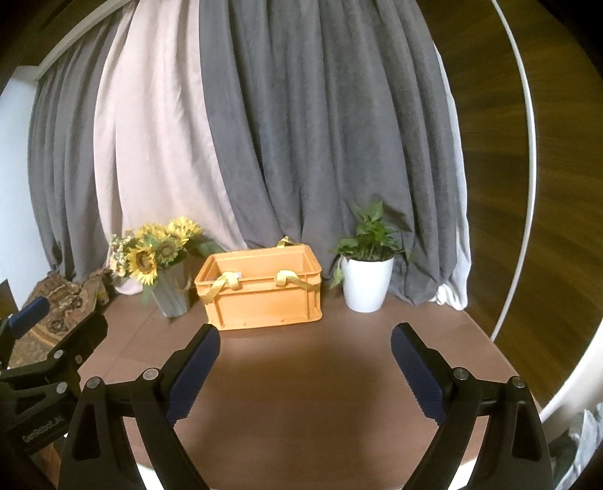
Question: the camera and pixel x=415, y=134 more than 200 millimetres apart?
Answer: yes

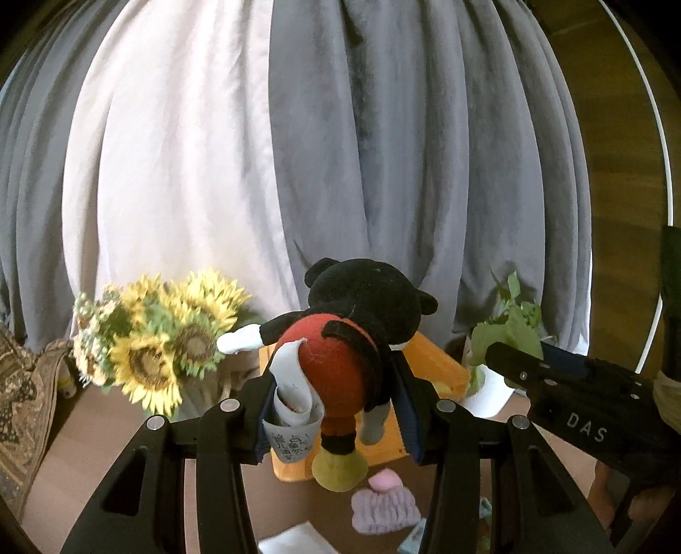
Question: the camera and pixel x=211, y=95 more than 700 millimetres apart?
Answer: no

